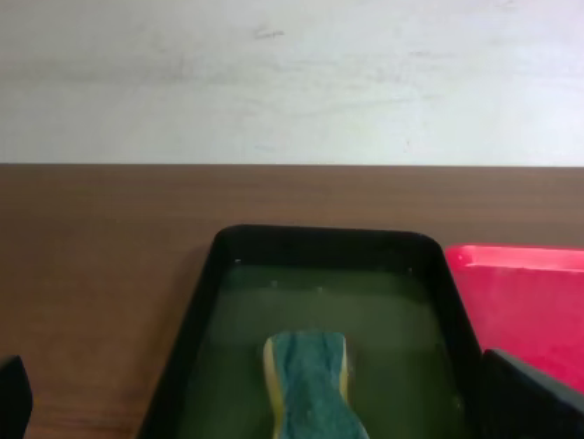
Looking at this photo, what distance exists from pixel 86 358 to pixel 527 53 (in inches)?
22.60

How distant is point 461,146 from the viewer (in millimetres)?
618

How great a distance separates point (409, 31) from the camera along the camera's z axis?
0.547m

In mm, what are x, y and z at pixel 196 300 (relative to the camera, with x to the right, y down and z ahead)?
(-68, 58, 320)

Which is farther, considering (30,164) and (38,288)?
(30,164)

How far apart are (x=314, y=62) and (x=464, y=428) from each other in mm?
436

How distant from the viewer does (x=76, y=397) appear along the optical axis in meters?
0.290

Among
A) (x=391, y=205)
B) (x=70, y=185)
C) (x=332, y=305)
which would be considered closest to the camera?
(x=332, y=305)

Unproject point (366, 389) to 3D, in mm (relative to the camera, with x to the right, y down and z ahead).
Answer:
(47, 110, 299)

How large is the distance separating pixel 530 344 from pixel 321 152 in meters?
0.362

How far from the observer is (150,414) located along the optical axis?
234 mm

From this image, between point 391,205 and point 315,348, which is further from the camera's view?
point 391,205

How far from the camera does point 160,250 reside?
1.451ft

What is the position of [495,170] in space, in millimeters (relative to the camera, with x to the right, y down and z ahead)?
(264, -64, 613)

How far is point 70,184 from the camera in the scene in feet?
1.884

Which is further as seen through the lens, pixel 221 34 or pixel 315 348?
pixel 221 34

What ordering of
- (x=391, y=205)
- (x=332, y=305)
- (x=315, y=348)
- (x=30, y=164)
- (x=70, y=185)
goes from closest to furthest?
(x=315, y=348)
(x=332, y=305)
(x=391, y=205)
(x=70, y=185)
(x=30, y=164)

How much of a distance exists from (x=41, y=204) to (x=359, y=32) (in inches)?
17.12

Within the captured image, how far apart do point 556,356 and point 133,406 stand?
0.290m

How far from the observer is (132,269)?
1.356 ft

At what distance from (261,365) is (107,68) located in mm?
448

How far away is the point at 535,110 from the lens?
0.592m

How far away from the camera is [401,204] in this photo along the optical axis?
532mm
